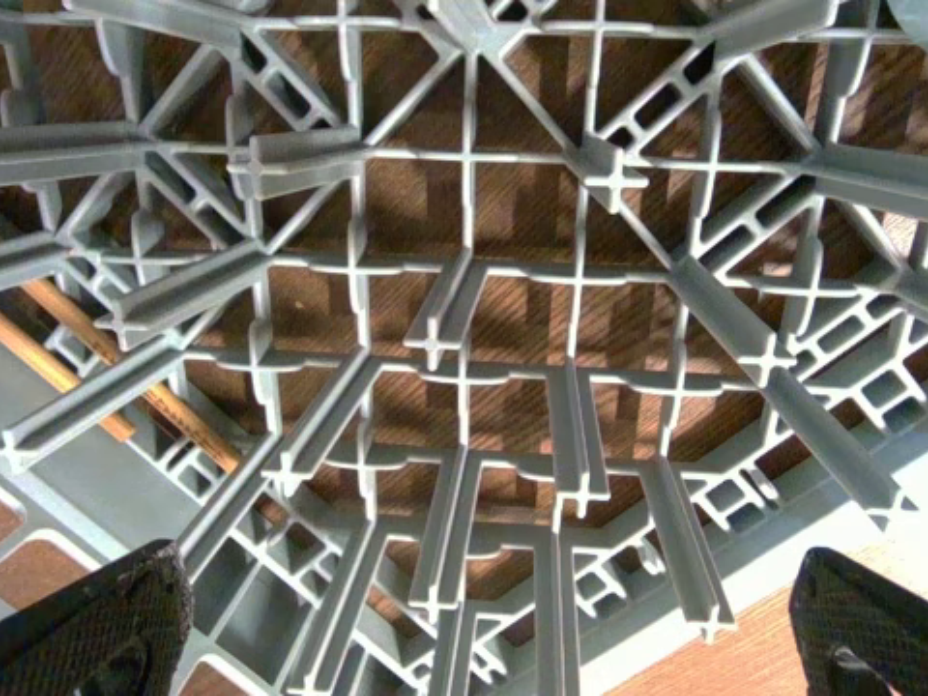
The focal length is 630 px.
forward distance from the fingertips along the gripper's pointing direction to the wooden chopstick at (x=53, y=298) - 0.14 metres.
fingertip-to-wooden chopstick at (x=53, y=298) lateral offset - 0.16 metres left.
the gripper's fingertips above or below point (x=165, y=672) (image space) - Above.
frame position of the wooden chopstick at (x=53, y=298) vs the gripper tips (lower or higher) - Higher.
